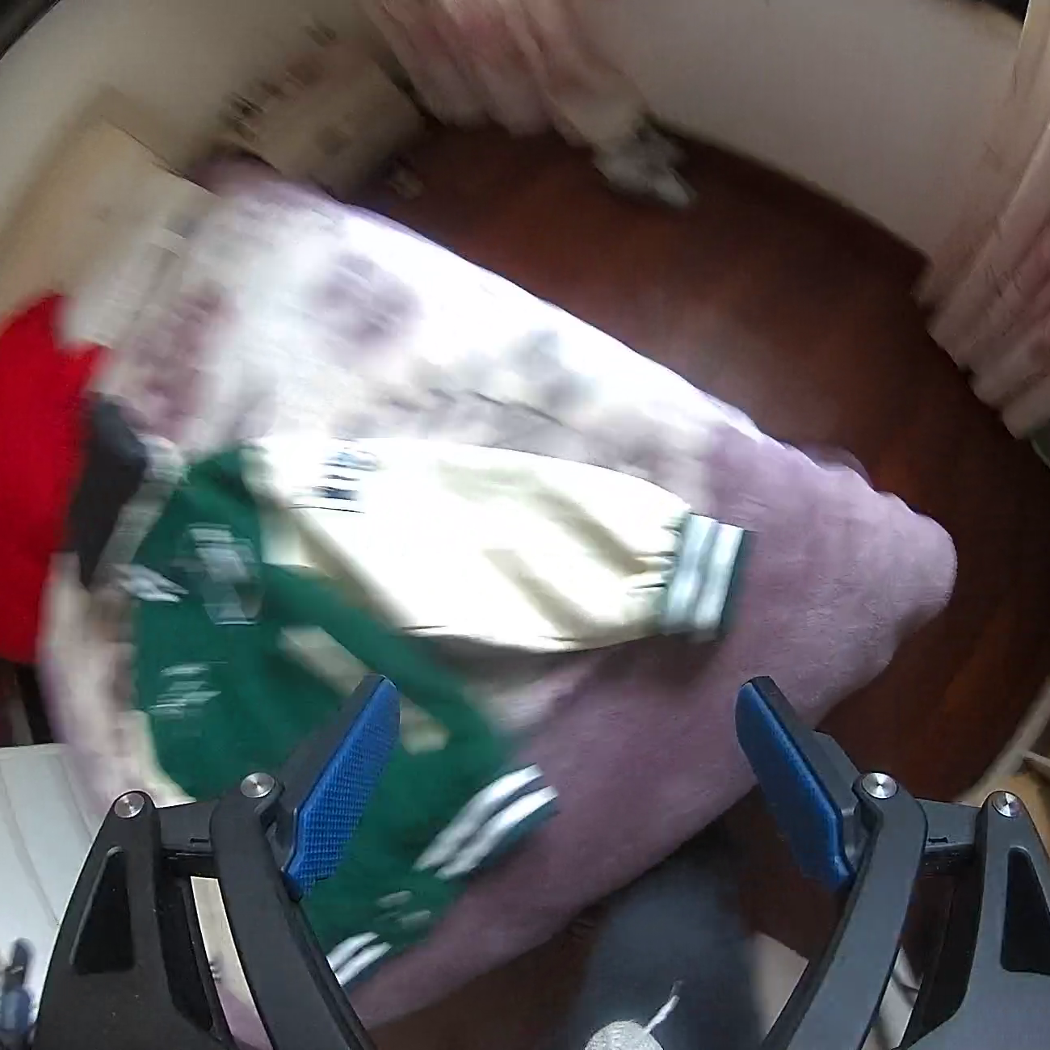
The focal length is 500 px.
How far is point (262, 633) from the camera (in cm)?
46.0
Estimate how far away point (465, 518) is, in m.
0.46
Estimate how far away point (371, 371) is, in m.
0.54
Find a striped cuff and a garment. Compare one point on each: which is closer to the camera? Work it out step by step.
Striped cuff: at (711, 548), depth ≈ 37.9 cm
Garment: at (464, 541), depth ≈ 45.2 cm
Compare the depths: 37.9 < 45.2
Answer: striped cuff
